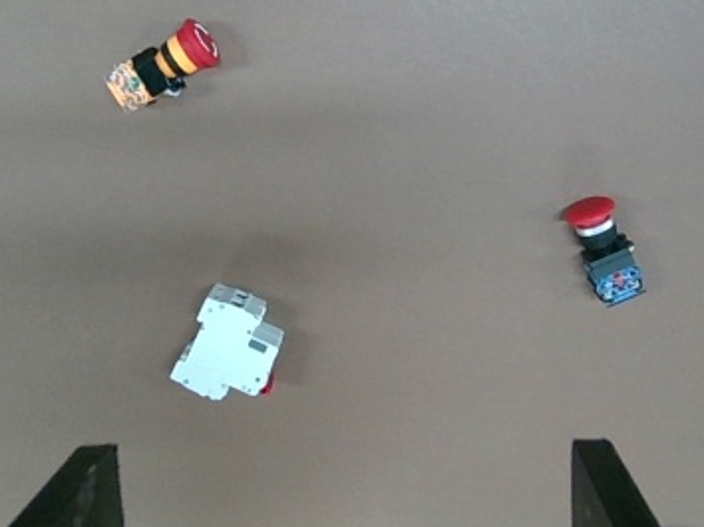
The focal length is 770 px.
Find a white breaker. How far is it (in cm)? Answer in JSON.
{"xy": [235, 351], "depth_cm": 57.9}
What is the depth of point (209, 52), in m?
0.547
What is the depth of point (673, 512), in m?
0.648
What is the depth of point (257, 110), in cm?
58.2
